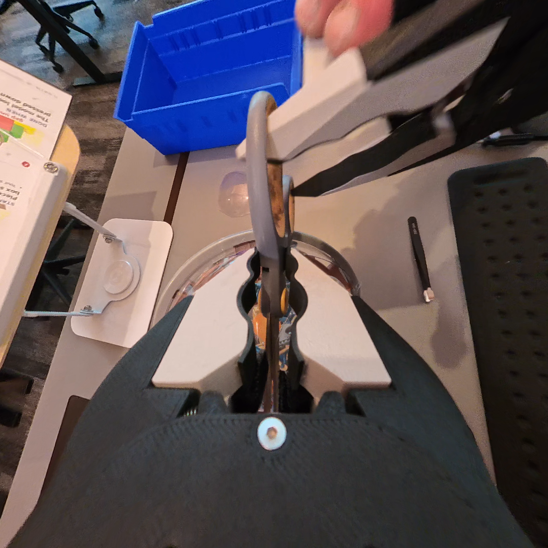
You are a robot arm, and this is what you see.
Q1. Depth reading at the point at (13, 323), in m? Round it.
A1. About 0.25 m.

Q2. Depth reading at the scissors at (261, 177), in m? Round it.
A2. About 0.10 m.

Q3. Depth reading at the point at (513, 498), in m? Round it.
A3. About 0.23 m.

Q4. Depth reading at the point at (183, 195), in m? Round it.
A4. About 0.43 m.

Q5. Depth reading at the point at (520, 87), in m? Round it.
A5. About 0.09 m.

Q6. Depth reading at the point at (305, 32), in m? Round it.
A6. About 0.10 m.

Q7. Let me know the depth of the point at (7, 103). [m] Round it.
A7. About 0.26 m.

